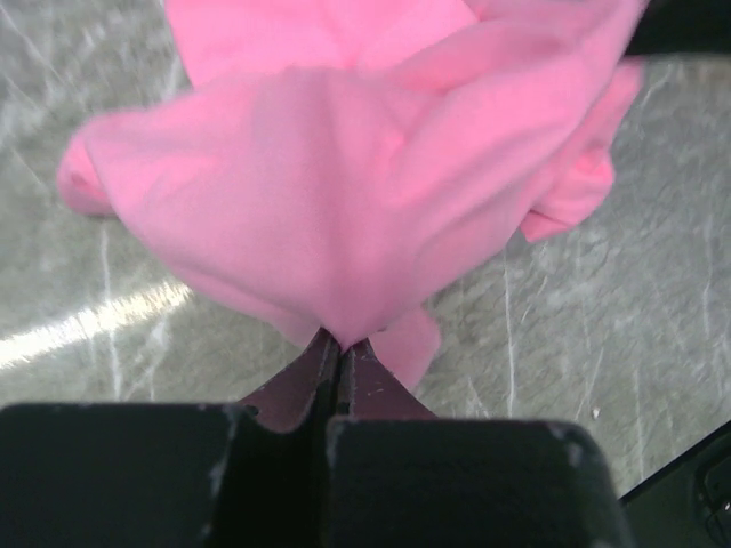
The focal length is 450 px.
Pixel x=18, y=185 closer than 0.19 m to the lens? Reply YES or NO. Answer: NO.
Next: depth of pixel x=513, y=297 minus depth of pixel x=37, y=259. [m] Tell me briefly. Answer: Relative to the camera, pixel x=513, y=297 is deeper than pixel x=37, y=259 by 0.091 m.
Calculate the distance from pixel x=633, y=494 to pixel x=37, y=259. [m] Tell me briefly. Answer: distance from pixel x=633, y=494 to pixel x=37, y=259 is roughly 0.478 m
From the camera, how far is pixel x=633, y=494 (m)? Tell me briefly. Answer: Along the camera's viewing axis, pixel x=633, y=494 is 0.372 m out.
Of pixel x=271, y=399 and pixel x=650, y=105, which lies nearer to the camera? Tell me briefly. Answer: Depth-wise, of pixel x=271, y=399 and pixel x=650, y=105, the nearer is pixel x=271, y=399.
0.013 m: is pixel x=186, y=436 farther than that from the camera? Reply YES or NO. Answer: YES.
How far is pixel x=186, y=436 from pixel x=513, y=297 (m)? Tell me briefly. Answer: Going straight from pixel x=186, y=436 to pixel x=513, y=297 covers 0.353 m.
